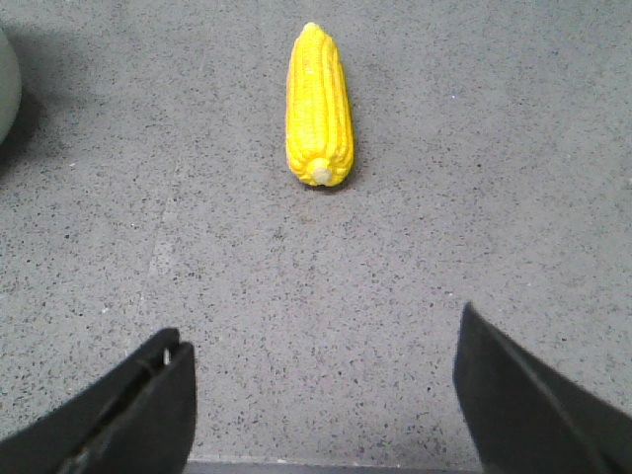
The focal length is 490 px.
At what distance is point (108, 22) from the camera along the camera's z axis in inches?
19.25

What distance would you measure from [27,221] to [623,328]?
1.323 ft

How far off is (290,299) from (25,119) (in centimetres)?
27.8

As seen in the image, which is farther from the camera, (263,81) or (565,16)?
(565,16)

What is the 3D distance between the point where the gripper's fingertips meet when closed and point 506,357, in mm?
42

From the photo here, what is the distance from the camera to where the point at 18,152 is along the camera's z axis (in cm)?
38.6

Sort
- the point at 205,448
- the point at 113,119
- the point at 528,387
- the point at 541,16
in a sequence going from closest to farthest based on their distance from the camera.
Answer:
the point at 528,387 < the point at 205,448 < the point at 113,119 < the point at 541,16

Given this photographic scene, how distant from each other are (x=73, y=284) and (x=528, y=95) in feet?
1.296

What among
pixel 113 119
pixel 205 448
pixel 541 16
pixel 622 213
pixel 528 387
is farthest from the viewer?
pixel 541 16

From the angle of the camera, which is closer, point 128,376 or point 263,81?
point 128,376

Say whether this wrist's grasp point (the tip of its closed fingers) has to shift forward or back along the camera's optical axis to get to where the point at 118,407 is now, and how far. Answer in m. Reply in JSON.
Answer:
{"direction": "back", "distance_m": 0.036}

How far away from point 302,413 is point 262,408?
23 mm

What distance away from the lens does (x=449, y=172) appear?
14.93 inches

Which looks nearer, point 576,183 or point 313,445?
point 313,445

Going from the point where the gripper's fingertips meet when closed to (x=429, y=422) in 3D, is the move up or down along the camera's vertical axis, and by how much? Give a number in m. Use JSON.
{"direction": "down", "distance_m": 0.077}

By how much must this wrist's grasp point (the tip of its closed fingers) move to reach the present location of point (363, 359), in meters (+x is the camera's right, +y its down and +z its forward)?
(0.028, 0.049, 0.175)

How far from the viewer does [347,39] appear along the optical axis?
0.478 m

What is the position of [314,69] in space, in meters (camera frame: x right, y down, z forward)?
(0.001, -0.121, 0.377)

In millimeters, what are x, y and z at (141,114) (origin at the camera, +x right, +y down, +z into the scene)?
(-144, -94, 413)

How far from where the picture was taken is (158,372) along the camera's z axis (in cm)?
9.4

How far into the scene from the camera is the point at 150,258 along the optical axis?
33.1 centimetres

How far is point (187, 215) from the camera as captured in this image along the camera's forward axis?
352 mm

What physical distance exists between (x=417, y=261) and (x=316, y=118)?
0.402 feet

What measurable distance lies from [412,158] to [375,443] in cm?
21.5

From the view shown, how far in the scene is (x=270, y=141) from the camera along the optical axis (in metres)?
0.397

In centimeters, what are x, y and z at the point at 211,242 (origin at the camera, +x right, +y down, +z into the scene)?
(-7.0, 1.2, 33.9)

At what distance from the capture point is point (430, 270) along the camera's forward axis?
328 mm
